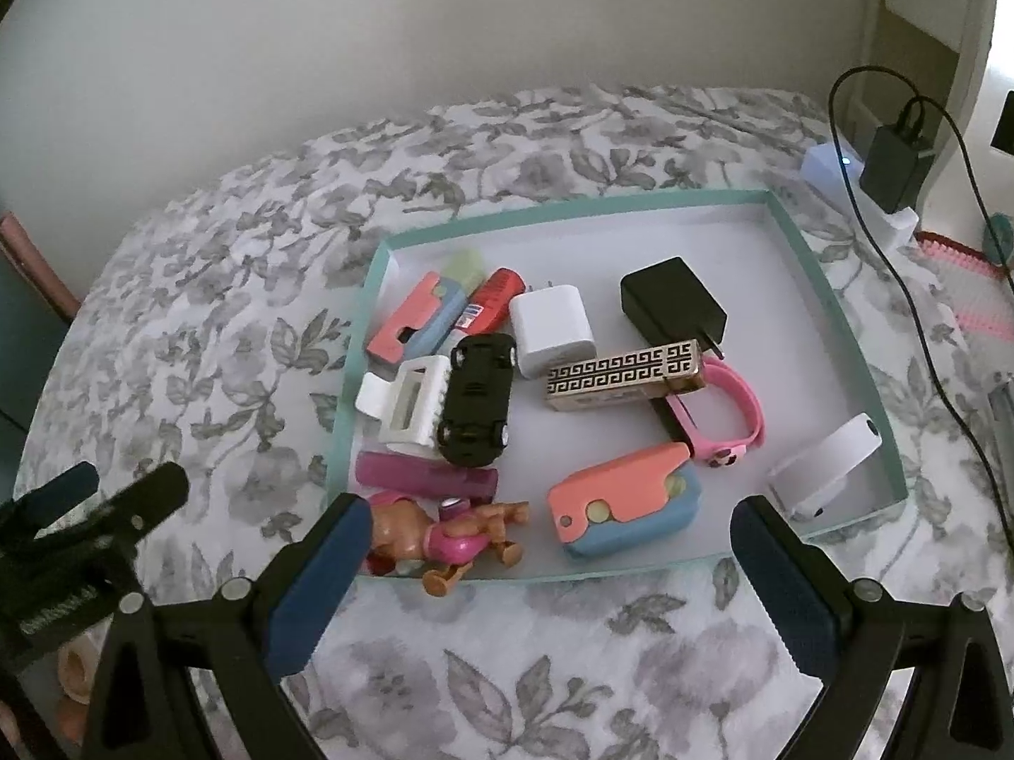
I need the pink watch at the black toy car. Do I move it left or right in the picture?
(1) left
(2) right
1

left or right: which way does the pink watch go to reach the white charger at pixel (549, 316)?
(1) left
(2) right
1

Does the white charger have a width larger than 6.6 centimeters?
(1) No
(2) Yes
1

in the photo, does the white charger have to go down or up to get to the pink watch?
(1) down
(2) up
1

